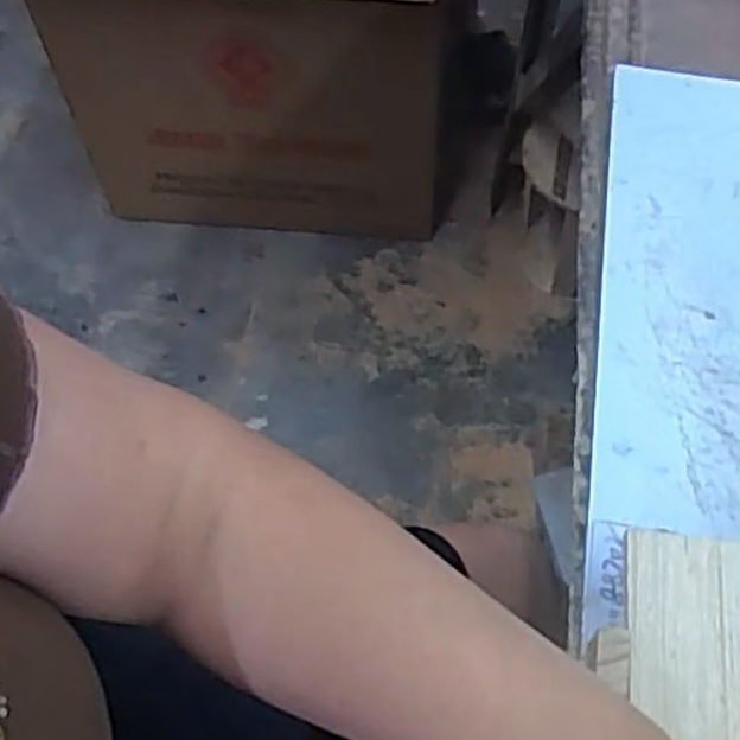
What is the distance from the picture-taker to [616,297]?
0.483m

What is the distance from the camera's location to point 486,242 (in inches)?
53.76

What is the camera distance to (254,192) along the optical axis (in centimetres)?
130.6

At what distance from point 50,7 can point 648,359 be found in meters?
0.893

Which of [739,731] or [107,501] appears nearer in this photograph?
[107,501]

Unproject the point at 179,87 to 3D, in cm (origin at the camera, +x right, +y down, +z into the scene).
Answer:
(-23.0, -34.7, 115.9)

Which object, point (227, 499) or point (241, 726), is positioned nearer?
point (227, 499)

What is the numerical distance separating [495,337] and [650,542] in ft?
3.014

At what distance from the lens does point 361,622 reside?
0.308 m

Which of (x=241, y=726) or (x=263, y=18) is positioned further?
(x=263, y=18)

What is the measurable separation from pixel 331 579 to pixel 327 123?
94.4 cm

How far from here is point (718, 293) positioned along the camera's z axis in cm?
48.1

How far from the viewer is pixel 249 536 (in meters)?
0.306

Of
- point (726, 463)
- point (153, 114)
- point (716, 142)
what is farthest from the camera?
point (153, 114)

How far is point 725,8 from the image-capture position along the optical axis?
603mm

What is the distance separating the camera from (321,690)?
31.5 centimetres

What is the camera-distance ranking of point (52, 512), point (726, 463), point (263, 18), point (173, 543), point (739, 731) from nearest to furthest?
point (52, 512) < point (173, 543) < point (739, 731) < point (726, 463) < point (263, 18)

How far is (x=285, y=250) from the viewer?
1355 mm

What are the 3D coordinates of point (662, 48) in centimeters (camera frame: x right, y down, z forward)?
(18.7, -20.6, 58.4)

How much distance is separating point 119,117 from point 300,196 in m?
0.253

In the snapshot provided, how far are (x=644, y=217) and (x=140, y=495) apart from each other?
0.330 m

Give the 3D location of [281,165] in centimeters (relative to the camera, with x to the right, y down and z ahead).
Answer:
(-11.5, -27.2, 124.8)

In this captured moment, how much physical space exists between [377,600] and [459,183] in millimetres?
1145
